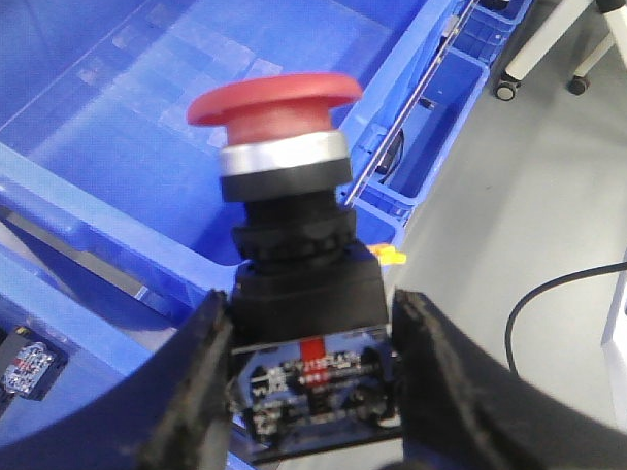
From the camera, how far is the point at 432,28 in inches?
16.29

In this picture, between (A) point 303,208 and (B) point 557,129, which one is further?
(B) point 557,129

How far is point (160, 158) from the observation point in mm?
494

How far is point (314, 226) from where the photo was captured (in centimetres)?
10.6

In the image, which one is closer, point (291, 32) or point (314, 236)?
point (314, 236)

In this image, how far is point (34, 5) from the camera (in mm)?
442

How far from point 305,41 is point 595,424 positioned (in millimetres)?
579

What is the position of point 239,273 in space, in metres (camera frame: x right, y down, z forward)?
(-0.016, 0.009, 0.114)

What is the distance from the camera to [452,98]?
1262 millimetres

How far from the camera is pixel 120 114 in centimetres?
50.9

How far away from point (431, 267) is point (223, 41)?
0.85 metres

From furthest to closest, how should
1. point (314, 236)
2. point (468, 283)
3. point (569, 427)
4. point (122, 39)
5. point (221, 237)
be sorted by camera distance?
point (468, 283) > point (122, 39) > point (221, 237) > point (314, 236) > point (569, 427)

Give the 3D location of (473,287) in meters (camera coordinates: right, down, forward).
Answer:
(0.388, 0.126, 1.243)

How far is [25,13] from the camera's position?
43.8cm

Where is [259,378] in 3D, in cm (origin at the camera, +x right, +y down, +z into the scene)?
(-1.1, 3.0, 10.7)

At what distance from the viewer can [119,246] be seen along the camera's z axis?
0.30m

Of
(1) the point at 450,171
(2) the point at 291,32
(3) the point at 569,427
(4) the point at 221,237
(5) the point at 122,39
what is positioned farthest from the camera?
(1) the point at 450,171

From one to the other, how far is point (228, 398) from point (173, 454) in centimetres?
3.8

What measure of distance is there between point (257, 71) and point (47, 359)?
13.96 inches

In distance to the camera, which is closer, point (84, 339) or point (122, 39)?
point (84, 339)

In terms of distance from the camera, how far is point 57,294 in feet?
0.91

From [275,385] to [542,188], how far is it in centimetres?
143.3

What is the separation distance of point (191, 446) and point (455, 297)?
3.987 ft
